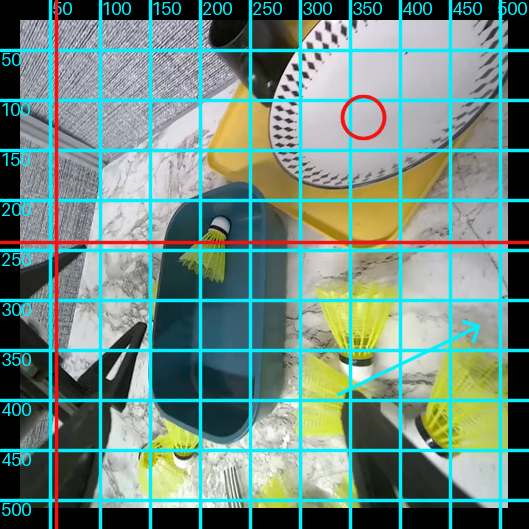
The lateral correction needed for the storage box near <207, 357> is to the left.
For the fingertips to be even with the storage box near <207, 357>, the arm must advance twenty-one centimetres.
